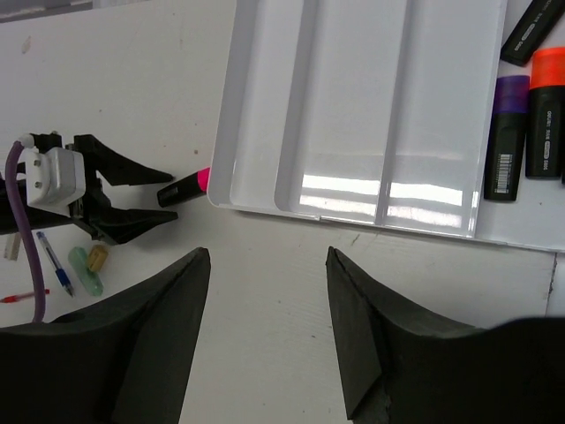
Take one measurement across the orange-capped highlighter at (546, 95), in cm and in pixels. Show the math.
Actual size ≈ 10.5 cm
Endpoints: (544, 177), (548, 48)
Size in pixels = sqrt((548 - 544)^2 + (177 - 48)^2) = 129 px
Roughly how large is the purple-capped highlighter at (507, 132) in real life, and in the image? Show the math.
Actual size ≈ 10.5 cm
Endpoints: (498, 200), (515, 76)
Size in pixels = sqrt((515 - 498)^2 + (200 - 76)^2) = 125 px
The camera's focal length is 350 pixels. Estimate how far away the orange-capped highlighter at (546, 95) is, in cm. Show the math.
Depth = focal length * actual size / size in pixels = 350 * 10.5 / 129 = 28.5 cm
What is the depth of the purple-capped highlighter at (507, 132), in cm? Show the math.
Depth = focal length * actual size / size in pixels = 350 * 10.5 / 125 = 29.4 cm
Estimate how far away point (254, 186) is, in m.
0.405
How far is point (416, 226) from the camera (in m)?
0.326
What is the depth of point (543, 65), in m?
0.281
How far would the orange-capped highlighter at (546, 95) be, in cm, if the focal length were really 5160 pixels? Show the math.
Depth = focal length * actual size / size in pixels = 5160 * 10.5 / 129 = 420.0 cm
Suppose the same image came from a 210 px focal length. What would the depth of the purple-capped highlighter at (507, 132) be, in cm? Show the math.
Depth = focal length * actual size / size in pixels = 210 * 10.5 / 125 = 17.6 cm
